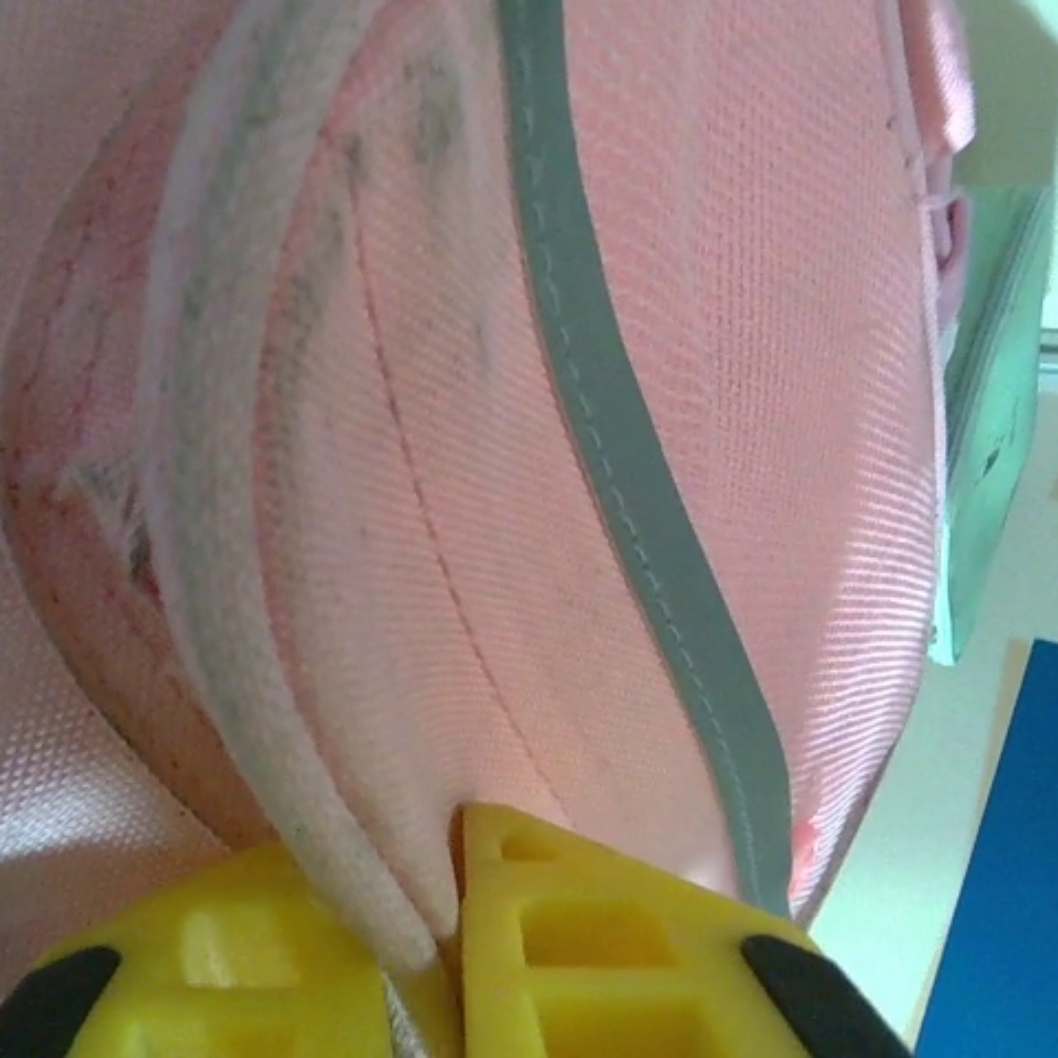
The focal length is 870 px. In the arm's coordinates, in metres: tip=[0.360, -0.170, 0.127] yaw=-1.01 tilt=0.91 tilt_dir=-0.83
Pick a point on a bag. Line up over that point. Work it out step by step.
Bag: at (461, 417)
Spot straight below the gripper: (430, 850)
Gap right in the image ≈ 0.006 m
Gap up in the image ≈ 0.046 m
Image right, in the arm's axes = (cos(yaw), sin(yaw)) = (cos(-1.01), sin(-1.01)) = (0.532, -0.847)
Image up, in the arm's axes = (-sin(yaw), cos(yaw)) = (0.847, 0.532)
Move = gap right · image right + gap up · image up = 0.006 · (0.532, -0.847) + 0.046 · (0.847, 0.532) = (0.042, 0.019) m
Target = tip + move = (0.360, -0.170) + (0.042, 0.019) = (0.402, -0.151) m
Length of the move = √(0.042² + 0.019²) = 0.046 m
Lined up before the move (within 0.02 m)? 0.046 ≥ 0.02, so no
